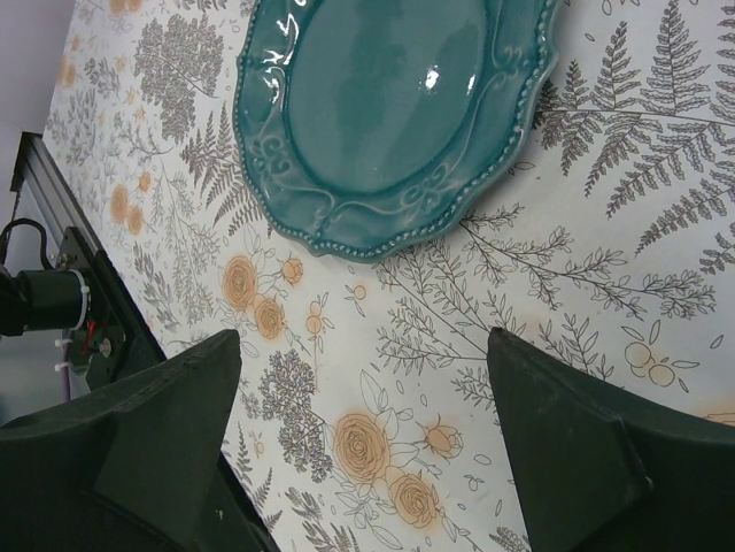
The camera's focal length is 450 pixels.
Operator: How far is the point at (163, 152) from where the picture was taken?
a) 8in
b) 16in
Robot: b) 16in
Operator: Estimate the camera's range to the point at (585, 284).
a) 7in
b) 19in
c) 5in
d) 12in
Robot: a) 7in
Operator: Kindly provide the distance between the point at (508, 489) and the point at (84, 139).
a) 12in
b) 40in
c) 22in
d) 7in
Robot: c) 22in
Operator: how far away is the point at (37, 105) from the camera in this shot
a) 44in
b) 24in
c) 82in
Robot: b) 24in
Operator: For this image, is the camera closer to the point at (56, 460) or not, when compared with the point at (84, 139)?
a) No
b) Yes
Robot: b) Yes
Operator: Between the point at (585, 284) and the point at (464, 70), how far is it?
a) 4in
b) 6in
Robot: a) 4in
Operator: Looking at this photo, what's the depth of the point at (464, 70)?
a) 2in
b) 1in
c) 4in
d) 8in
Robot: d) 8in
